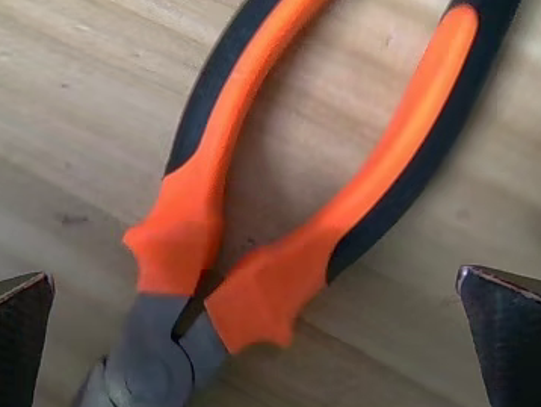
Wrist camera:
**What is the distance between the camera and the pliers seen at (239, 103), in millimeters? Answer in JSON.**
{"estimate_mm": 121}

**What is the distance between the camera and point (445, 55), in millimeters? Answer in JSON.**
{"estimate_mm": 123}

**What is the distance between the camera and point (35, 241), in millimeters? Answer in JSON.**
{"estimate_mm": 134}

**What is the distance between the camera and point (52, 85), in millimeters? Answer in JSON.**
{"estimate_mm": 138}

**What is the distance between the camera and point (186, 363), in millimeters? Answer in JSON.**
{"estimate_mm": 115}

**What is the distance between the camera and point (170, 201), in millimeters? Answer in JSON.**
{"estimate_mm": 120}

